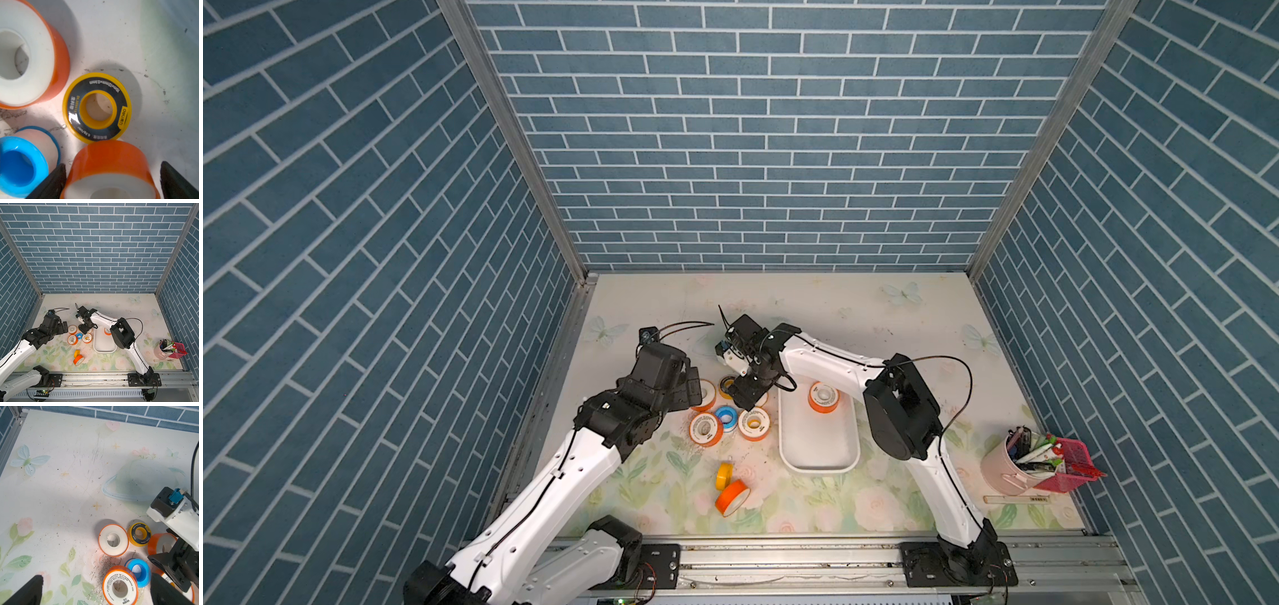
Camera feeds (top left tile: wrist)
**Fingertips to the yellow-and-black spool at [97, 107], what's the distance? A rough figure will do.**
Around 49 millimeters

